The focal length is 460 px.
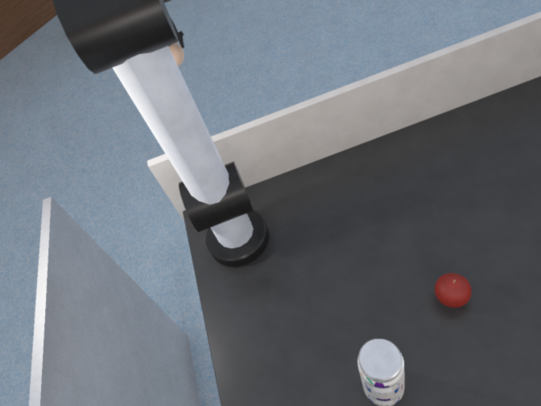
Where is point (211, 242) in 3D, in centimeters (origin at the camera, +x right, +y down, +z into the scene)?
(-13.3, 9.0, 102.6)

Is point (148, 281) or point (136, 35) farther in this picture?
point (148, 281)

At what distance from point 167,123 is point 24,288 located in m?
1.670

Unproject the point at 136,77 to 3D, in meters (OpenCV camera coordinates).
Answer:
(-0.183, -0.170, 0.621)

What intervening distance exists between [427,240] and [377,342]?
324 mm

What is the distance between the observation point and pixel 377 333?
85.3 cm

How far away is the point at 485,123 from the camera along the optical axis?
1.096m

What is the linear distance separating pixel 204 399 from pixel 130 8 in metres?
1.327

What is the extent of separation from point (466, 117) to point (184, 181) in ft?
2.359

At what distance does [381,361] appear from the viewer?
0.682 meters

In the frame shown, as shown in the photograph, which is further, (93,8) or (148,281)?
(148,281)

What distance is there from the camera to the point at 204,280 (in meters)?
1.011

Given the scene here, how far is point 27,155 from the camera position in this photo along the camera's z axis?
8.490 ft

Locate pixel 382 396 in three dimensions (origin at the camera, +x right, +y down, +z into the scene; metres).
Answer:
(0.176, 0.306, 0.725)

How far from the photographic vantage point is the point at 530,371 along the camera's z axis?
29.87 inches

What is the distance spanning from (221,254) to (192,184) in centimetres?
22.9

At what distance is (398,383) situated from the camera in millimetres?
695

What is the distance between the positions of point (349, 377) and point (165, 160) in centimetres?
58.7

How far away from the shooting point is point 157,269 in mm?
1895

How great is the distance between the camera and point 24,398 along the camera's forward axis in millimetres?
1681
